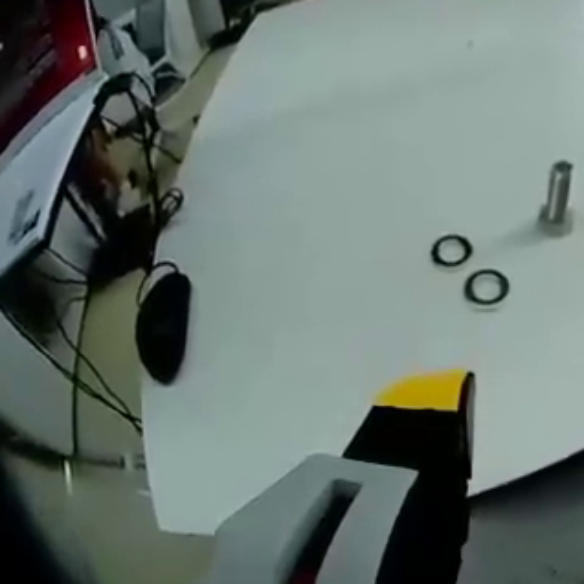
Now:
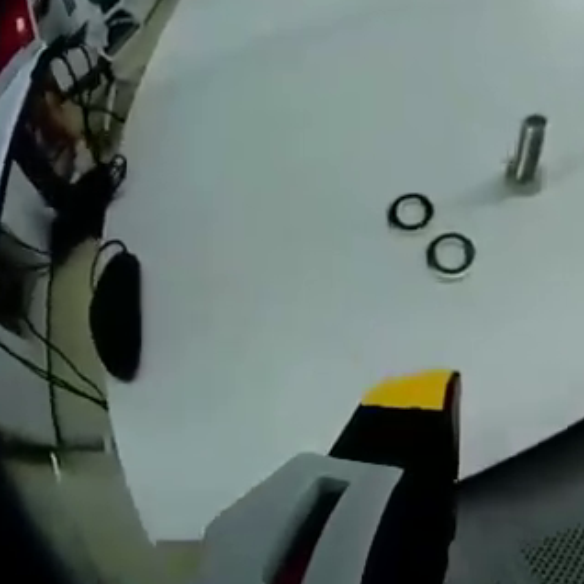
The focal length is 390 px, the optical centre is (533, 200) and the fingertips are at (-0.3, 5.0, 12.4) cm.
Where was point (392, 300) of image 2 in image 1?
[427, 328]
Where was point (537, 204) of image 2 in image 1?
[568, 244]
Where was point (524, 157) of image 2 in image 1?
[554, 200]
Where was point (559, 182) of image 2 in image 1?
out of view
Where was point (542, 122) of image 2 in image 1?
[568, 167]
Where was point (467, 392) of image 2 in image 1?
[481, 395]
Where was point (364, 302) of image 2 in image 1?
[403, 327]
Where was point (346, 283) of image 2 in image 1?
[387, 311]
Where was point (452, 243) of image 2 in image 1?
[488, 278]
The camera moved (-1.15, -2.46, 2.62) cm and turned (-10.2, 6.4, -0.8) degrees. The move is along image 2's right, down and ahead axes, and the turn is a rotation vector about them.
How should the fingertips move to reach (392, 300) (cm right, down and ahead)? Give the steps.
Same point in image 1: (427, 328)
Lens distortion: large, but it mostly cancels out here
Without the rotation = (427, 328) rotated by (10.2, -6.4, 0.8) degrees = (383, 256)
Disparity in y = 256 - 300 = -44 px
Pixels from centre = 256 - 200 = 56 px
Depth = (focal length × move down - pixels from centre × move ahead) / disparity = (390 × (-2.46) - 56 × 2.62) / (-44) = (-959.4 - 146.72) / (-44) = -1106.12 / (-44) = 25.1 cm
Right of the camera ≈ -9.9 cm
Down from the camera ≈ 6.9 cm
From the fingertips = (right, down, depth) - fingertips = (-9.9, 6.9, 25.1) - (-0.3, 5.0, 12.4) = (-9.6, 1.9, 12.7) cm
Between the fingers? no
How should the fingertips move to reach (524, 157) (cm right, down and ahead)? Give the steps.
Same point in image 1: (554, 200)
Lens distortion: small
Without the rotation = (554, 200) rotated by (10.2, -6.4, 0.8) degrees = (511, 130)
Disparity in y = 130 - 157 = -27 px
Pixels from centre = 130 - 200 = -70 px
Depth = (focal length × move down - pixels from centre × move ahead) / disparity = (390 × (-2.46) - (-70) × 2.62) / (-27) = (-959.4 - (-183.4)) / (-27) = -776 / (-27) = 28.7 cm
Right of the camera = (x - centre x) × depth / focal length = (524 - 533) × 28.7 / 390 = -0.7 cm
Down from the camera = (y - centre y) × depth / focal length = (157 - 200) × 28.7 / 390 = -3.2 cm
From the fingertips = (right, down, depth) - fingertips = (-0.7, -3.2, 28.7) - (-0.3, 5.0, 12.4) = (-0.4, -8.2, 16.3) cm
Between the fingers? no
